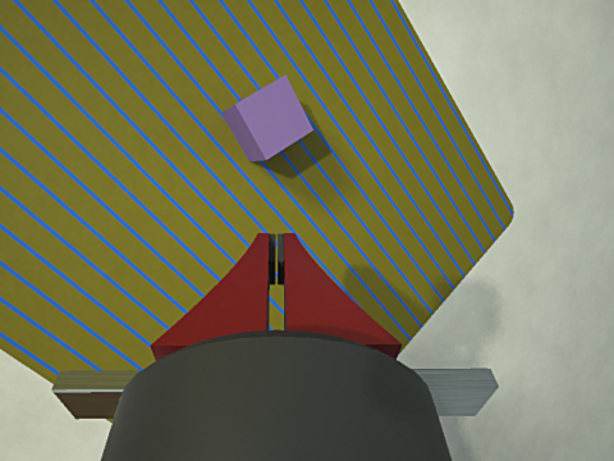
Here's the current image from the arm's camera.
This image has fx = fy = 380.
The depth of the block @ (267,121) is two hundred thirty-seven millimetres.
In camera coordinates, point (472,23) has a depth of three hundred forty-three millimetres.
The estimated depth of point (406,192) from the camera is three hundred thirty-nine millimetres.
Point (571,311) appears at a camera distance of four hundred sixty-six millimetres.
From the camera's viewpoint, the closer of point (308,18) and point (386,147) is point (308,18).
